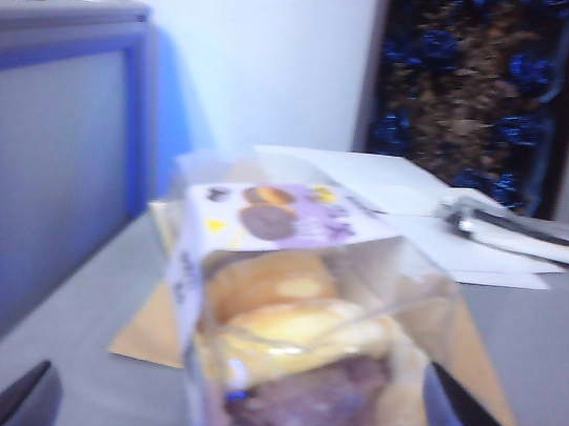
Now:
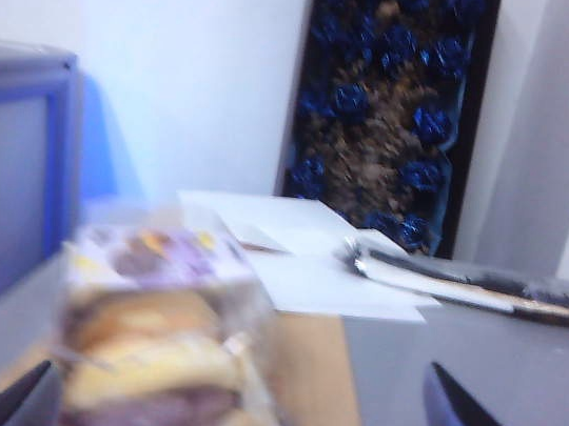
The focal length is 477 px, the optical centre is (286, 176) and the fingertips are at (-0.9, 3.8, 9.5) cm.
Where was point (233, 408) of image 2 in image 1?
[389, 384]
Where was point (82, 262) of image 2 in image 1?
[208, 222]
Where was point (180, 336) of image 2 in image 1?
[330, 304]
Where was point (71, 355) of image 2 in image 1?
[214, 326]
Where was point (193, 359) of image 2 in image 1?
[352, 329]
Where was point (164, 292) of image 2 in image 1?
[305, 256]
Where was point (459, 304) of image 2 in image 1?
out of view
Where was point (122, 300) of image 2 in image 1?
[260, 264]
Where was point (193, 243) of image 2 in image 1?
[318, 198]
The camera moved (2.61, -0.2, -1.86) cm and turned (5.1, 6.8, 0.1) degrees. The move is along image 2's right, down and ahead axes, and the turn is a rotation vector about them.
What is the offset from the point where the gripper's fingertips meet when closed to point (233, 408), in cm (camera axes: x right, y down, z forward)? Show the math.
Same point in image 1: (389, 384)
Lens distortion: small
Corrected for the turn = (389, 384) rotated by (-5.1, -6.8, -0.1) degrees = (335, 432)
Disparity in x = 335 - 233 = 102 px
Pixels from centre = 335 - 286 = 49 px
Depth = (focal length · move right - pixels from centre · move ahead) / disparity = (477 · 2.61 - 49 · (-1.86)) / 102 = (1244.97 - (-91.14)) / 102 = 1336.11 / 102 = 13.1 cm
Right of the camera = (x - centre x) · depth / focal length = (233 - 286) · 13.1 / 477 = -1.5 cm
Down from the camera = (y - centre y) · depth / focal length = (408 - 176) · 13.1 / 477 = 6.4 cm
From the fingertips = (right, down, depth) - fingertips = (-1.5, 6.4, 13.1) - (-0.9, 3.8, 9.5) = (-0.6, 2.6, 3.6) cm
Would closing now pinch that exact spot? no
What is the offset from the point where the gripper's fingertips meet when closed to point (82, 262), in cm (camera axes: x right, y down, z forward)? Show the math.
Same point in image 1: (208, 222)
Lens distortion: small
Corrected for the turn = (208, 222) rotated by (-5.1, -6.8, -0.1) degrees = (147, 267)
Disparity in x = 147 - 82 = 65 px
Pixels from centre = 147 - 286 = -139 px
Depth = (focal length · move right - pixels from centre · move ahead) / disparity = (477 · 2.61 - (-139) · (-1.86)) / 65 = (1244.97 - 258.54) / 65 = 986.43 / 65 = 15.2 cm
Right of the camera = (x - centre x) · depth / focal length = (82 - 286) · 15.2 / 477 = -6.5 cm
Down from the camera = (y - centre y) · depth / focal length = (262 - 176) · 15.2 / 477 = 2.7 cm
From the fingertips = (right, down, depth) - fingertips = (-6.5, 2.7, 15.2) - (-0.9, 3.8, 9.5) = (-5.6, -1.1, 5.7) cm
Would closing now pinch that exact spot? no
